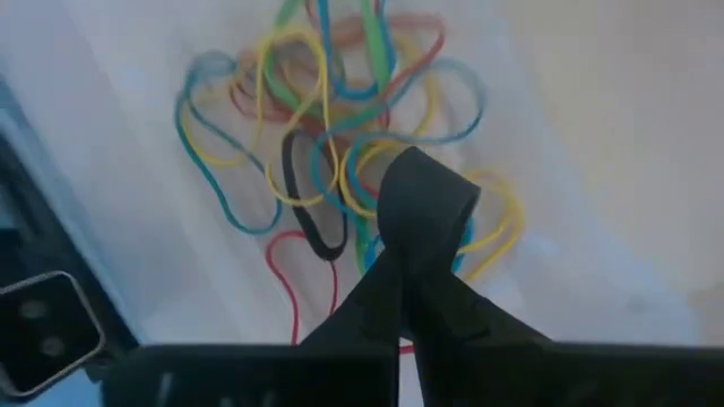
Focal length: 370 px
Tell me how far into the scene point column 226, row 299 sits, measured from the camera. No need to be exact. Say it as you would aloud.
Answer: Nineteen centimetres
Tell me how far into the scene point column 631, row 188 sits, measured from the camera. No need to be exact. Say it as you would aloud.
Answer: Seventeen centimetres
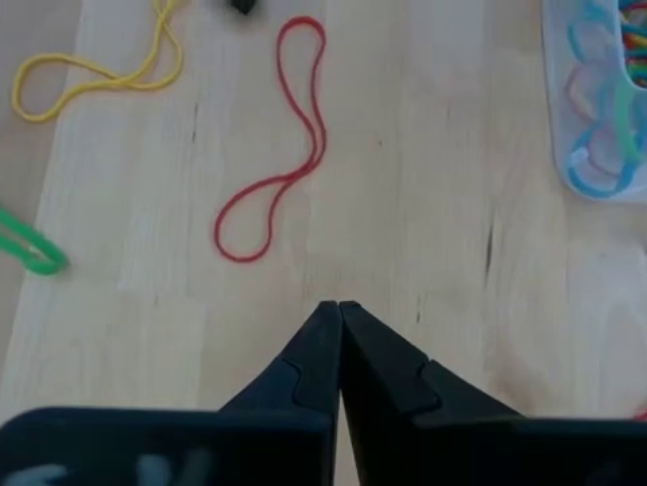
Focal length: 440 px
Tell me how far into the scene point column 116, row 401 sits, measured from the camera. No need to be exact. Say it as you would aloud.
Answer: Twenty centimetres
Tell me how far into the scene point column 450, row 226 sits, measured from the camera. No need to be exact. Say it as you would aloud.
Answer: Twenty-four centimetres
